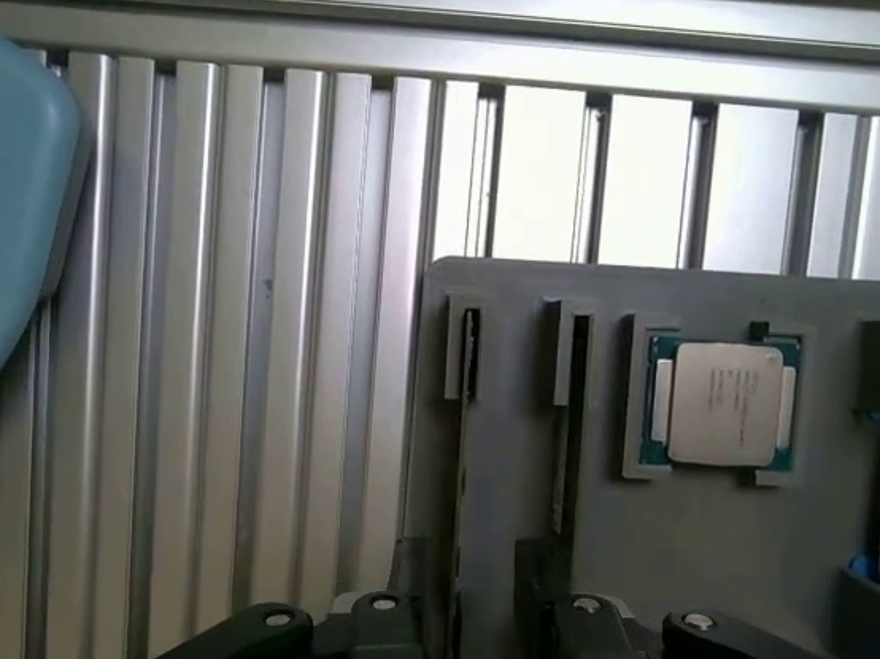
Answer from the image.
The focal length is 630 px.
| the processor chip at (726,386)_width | 3.9 centimetres |
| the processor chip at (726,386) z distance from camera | 21.3 centimetres |
